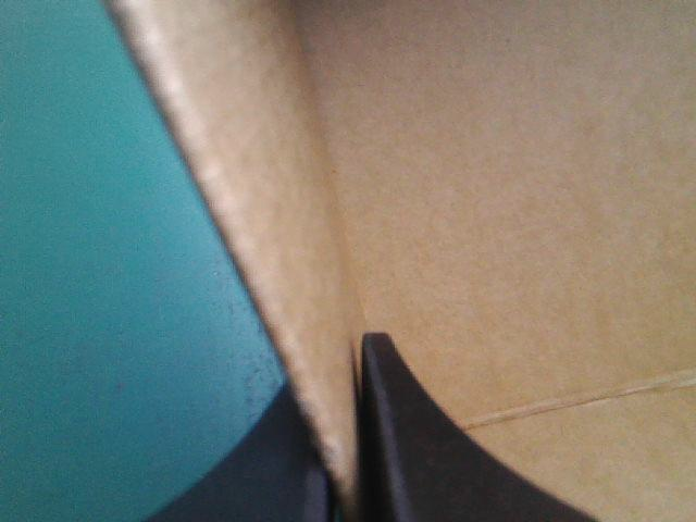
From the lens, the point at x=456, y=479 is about 6.6 cm away.
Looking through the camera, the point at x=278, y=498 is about 6.2 cm away.
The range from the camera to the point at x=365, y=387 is 9.9 cm.
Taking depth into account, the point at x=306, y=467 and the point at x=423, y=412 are 2.2 cm apart.
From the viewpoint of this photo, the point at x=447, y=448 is 7.3 cm away.
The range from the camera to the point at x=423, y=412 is 8.3 cm.
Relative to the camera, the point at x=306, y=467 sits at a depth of 7.0 cm.
